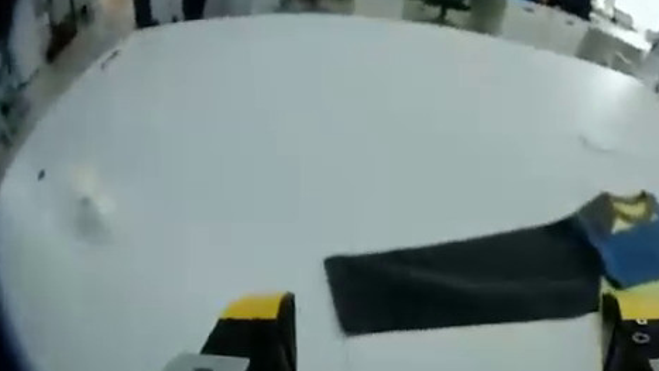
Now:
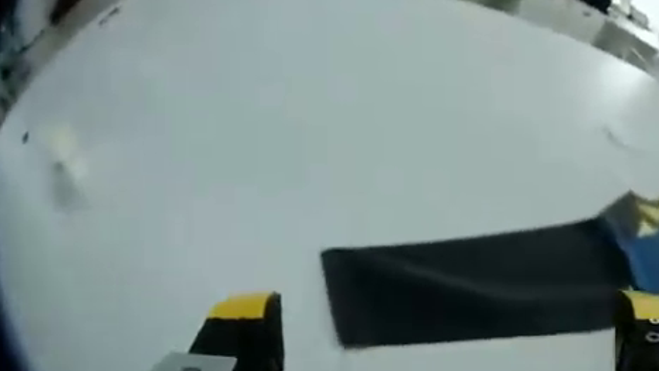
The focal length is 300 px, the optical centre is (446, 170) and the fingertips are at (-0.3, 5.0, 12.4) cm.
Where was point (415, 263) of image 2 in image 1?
[410, 265]
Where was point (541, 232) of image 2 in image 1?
[519, 232]
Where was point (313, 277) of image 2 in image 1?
[317, 281]
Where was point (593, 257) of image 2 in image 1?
[570, 253]
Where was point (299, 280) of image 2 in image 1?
[304, 284]
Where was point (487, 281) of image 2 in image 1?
[473, 277]
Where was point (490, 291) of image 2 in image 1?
[476, 285]
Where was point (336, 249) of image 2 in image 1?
[338, 256]
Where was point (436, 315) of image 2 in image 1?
[429, 306]
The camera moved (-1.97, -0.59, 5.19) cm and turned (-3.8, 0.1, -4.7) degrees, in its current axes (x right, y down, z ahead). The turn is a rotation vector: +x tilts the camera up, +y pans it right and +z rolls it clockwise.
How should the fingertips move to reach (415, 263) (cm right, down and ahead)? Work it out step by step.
In image 1: (410, 265)
Lens distortion: too large to triangulate
Depth by eye: about 25.6 cm
Right of the camera: about -2.8 cm
Down from the camera: about 8.2 cm
Offset = (right, down, depth) - fingertips = (-2.8, 8.2, 25.6) - (-0.3, 5.0, 12.4) = (-2.5, 3.2, 13.2) cm
Would closing now pinch that exact spot? no
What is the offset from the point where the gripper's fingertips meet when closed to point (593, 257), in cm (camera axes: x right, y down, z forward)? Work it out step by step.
In image 1: (570, 253)
Lens distortion: too large to triangulate
Depth by eye: about 31.2 cm
Right of the camera: about 17.3 cm
Down from the camera: about 10.3 cm
Offset = (right, down, depth) - fingertips = (17.3, 10.3, 31.2) - (-0.3, 5.0, 12.4) = (17.6, 5.3, 18.8) cm
Would closing now pinch that exact spot? no
